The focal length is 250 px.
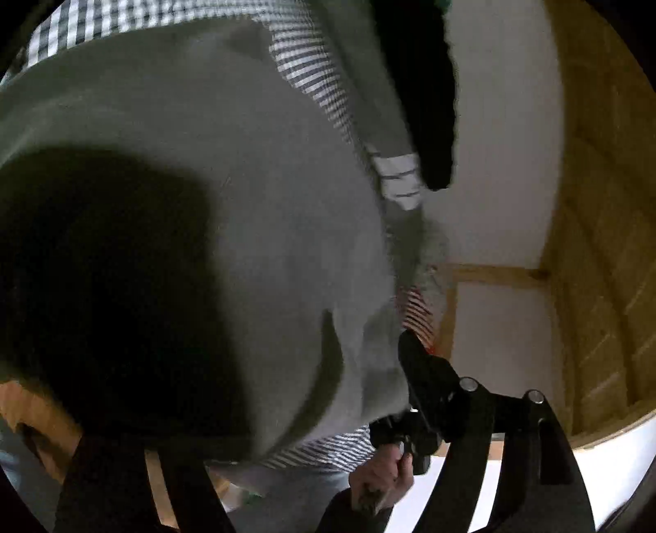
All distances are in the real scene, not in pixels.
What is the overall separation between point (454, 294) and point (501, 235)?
0.513 m

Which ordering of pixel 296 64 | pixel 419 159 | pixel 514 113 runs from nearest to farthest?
pixel 296 64 < pixel 419 159 < pixel 514 113

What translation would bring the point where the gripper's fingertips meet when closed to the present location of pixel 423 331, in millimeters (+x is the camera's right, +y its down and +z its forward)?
(433, 219, 907)

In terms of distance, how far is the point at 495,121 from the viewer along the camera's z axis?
2.873 feet

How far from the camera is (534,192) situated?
102.4 cm

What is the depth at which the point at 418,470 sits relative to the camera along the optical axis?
0.972 ft

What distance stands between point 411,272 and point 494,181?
0.759m

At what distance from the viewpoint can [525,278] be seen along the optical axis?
1.396m

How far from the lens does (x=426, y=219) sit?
4.788 feet

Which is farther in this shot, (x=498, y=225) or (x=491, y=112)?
(x=498, y=225)

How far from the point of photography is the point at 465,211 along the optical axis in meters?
1.325

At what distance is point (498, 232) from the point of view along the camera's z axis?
133.0 centimetres

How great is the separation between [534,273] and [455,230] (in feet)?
2.476

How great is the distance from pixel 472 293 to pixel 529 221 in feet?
2.063

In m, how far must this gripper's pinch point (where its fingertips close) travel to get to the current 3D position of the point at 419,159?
0.594

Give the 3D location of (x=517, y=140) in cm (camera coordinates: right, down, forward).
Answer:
(98.9, -69.1, 87.8)

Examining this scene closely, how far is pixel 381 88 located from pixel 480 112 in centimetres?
89.7

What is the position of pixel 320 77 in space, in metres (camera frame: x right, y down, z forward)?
(-0.007, -0.297, 0.296)

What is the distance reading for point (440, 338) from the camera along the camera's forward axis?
132.0 cm

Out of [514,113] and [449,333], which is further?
[449,333]

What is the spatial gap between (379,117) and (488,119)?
0.908 meters

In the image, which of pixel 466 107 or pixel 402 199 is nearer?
pixel 402 199

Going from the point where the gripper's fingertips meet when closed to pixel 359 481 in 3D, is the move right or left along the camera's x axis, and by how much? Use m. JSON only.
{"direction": "right", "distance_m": 0.050}

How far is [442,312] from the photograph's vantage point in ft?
3.994

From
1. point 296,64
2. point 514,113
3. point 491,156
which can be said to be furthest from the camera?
point 491,156

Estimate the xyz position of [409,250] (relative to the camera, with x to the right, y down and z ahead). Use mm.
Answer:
(349, -98, 1007)

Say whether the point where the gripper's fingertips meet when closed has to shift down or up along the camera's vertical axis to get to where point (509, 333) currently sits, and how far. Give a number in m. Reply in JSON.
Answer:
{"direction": "down", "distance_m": 0.328}
